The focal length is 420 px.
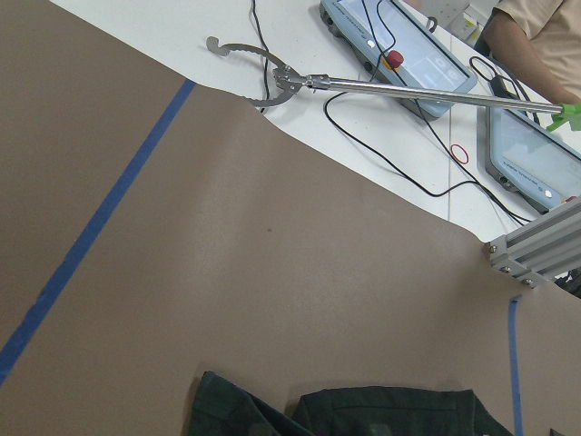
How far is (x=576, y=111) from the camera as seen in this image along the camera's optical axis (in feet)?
2.85

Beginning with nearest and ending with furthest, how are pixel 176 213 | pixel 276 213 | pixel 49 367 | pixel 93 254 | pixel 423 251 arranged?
pixel 49 367, pixel 93 254, pixel 176 213, pixel 276 213, pixel 423 251

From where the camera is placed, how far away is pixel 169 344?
0.28m

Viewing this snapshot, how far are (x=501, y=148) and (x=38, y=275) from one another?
769 mm

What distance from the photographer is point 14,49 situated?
1.101ft

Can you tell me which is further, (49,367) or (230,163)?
(230,163)

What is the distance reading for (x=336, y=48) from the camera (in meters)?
0.73

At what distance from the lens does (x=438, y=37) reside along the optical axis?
93.9 centimetres

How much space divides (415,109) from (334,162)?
1.233 feet

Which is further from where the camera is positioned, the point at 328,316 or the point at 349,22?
the point at 349,22

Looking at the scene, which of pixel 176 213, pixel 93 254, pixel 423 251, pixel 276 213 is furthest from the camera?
pixel 423 251

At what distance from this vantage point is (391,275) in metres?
0.40

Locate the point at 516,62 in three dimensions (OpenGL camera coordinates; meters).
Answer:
(0.626, 0.440, -1.170)

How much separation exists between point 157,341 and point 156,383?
0.088ft

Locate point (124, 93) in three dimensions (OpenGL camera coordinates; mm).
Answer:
(-142, 109, -362)

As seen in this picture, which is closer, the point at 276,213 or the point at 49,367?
the point at 49,367

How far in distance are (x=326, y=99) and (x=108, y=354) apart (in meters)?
0.51

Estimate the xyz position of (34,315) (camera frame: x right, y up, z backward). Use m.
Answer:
(-0.155, -0.058, -0.255)

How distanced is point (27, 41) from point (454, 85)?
0.70 meters

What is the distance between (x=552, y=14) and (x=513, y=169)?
0.73 metres

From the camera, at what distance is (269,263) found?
0.34 m

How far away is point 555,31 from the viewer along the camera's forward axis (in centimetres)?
117.8

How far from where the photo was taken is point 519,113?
2.859 ft
